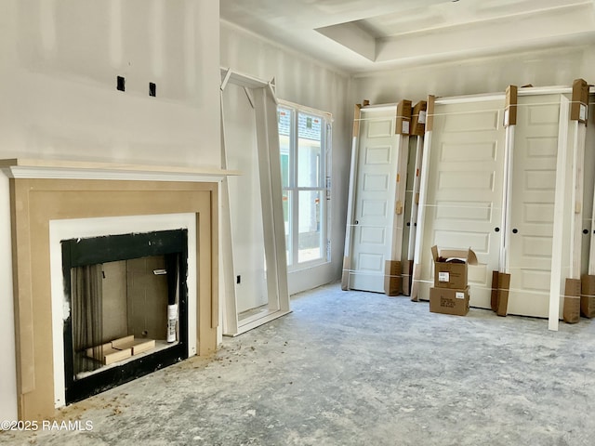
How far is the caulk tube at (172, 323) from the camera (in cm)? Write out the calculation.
Endpoints: (172, 304), (171, 343)
True size ≈ 29.4 cm
Apparent size = √((172 − 171)² + (343 − 304)²) = 39 px
Focal length ≈ 450 px
Depth = focal length × true size ÷ apparent size = 450 × 29.4 ÷ 39 = 339.2 cm
